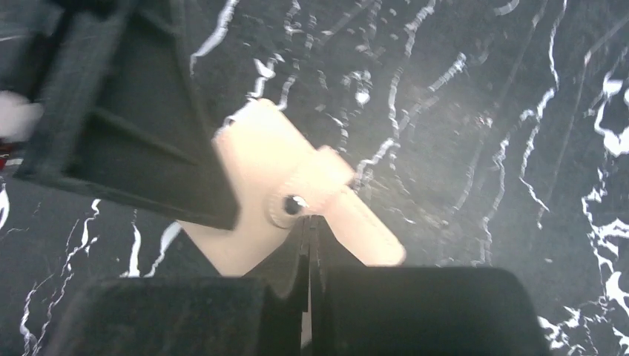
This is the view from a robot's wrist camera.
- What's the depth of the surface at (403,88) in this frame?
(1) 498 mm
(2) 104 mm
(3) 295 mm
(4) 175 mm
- (4)
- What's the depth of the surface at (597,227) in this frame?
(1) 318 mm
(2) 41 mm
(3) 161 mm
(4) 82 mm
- (3)
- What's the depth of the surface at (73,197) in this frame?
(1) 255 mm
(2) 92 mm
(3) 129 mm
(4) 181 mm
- (4)
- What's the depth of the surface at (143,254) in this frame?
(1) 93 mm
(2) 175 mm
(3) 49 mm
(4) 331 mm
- (2)
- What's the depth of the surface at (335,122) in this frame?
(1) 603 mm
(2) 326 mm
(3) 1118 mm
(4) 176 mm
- (4)
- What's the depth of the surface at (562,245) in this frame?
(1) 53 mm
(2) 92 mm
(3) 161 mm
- (3)
